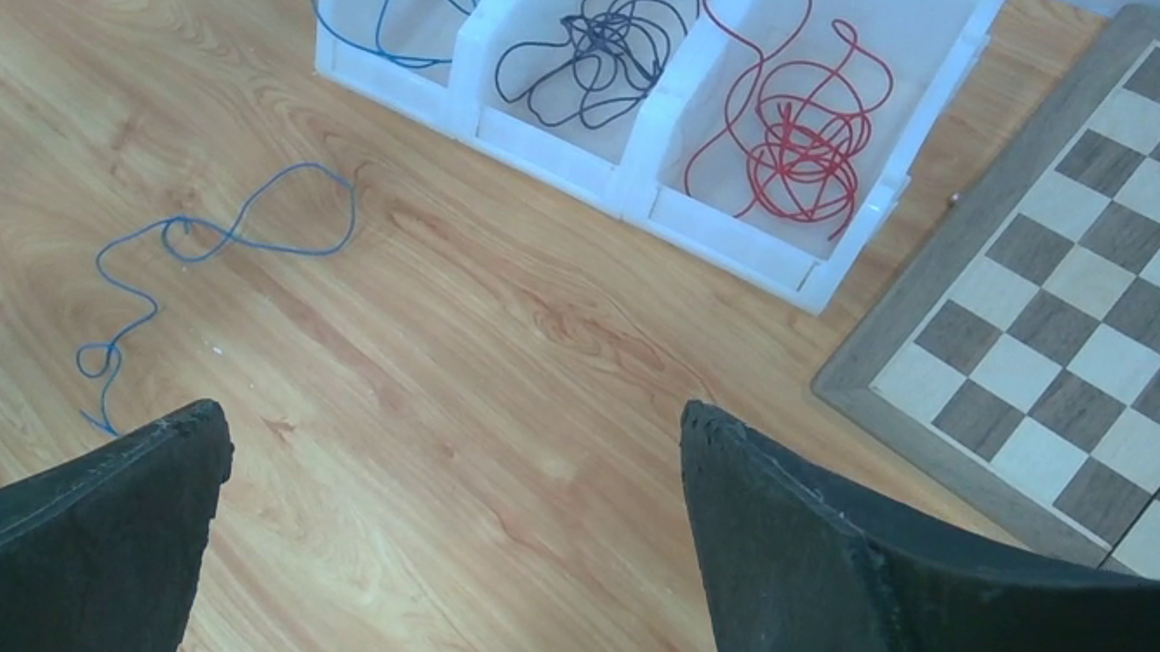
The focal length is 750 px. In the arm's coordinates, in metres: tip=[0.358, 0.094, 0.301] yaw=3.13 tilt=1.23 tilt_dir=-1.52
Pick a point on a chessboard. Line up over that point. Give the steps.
Chessboard: pixel (1028, 365)
Going straight down, the gripper lands at: (564, 539)
Gap right in the picture ≈ 0.235 m
Gap up in the picture ≈ 0.076 m
Picture right, in the arm's axes = (cos(yaw), sin(yaw)) = (cos(3.13), sin(3.13)) = (-1.000, 0.012)
Picture up, in the arm's axes = (-sin(yaw), cos(yaw)) = (-0.012, -1.000)
Move = gap right × picture right + gap up × picture up = 0.235 × (-1.000, 0.012) + 0.076 × (-0.012, -1.000) = (-0.236, -0.073) m
Target = tip + move = (0.358, 0.094) + (-0.236, -0.073) = (0.122, 0.021) m
Distance to move = √((-0.236)² + (-0.073)²) = 0.247 m
Already lined up (within 0.02 m)? 0.247 ≥ 0.02, so no
